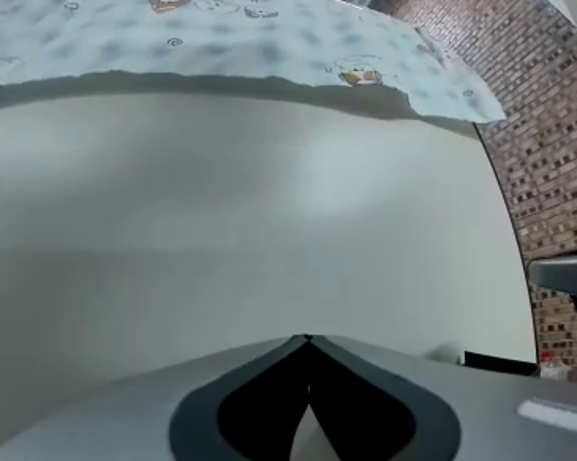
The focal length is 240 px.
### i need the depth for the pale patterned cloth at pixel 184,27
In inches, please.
11.1 in

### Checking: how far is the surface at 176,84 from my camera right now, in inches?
10.2 in

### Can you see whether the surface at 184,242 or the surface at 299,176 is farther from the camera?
The surface at 299,176

